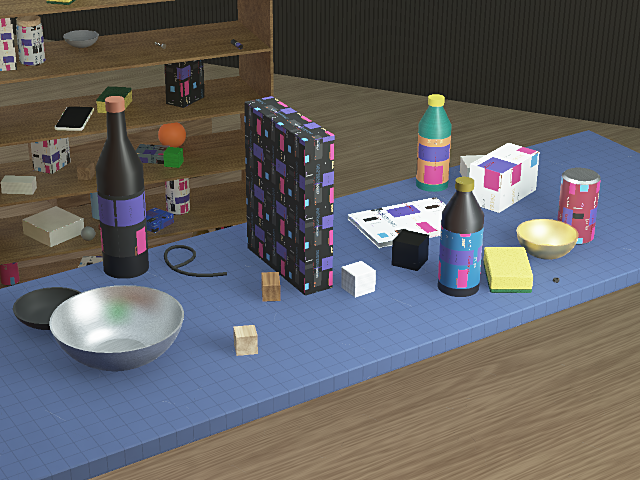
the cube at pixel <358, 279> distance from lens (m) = 2.06
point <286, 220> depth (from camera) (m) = 2.07
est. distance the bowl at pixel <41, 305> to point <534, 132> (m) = 3.05
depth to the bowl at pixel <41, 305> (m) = 2.03
